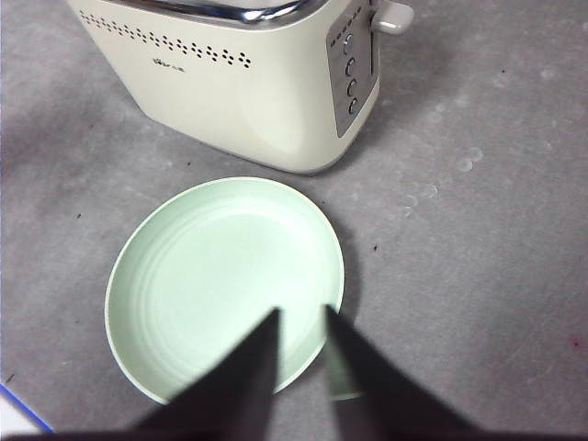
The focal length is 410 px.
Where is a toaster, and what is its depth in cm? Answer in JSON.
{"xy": [270, 82], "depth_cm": 29.6}
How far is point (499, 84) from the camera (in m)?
0.429
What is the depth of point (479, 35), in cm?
46.8
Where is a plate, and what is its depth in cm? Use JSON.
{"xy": [235, 248], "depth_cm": 37.7}
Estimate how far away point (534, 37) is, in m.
0.454
